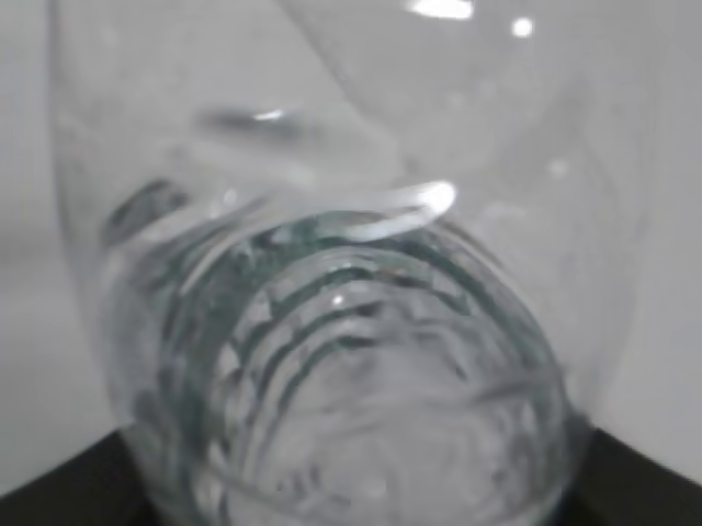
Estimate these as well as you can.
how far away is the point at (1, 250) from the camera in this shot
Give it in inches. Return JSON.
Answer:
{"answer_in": 10.4}
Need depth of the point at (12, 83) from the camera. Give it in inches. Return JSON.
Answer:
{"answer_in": 13.3}
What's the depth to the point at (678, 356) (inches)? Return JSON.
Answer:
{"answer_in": 14.5}
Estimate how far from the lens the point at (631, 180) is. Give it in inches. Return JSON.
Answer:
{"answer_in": 14.6}
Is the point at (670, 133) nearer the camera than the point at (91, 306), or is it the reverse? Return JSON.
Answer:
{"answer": "point at (91, 306)"}
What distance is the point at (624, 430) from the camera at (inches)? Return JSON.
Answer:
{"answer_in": 14.9}
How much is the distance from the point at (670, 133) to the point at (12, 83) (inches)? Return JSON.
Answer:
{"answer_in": 16.9}
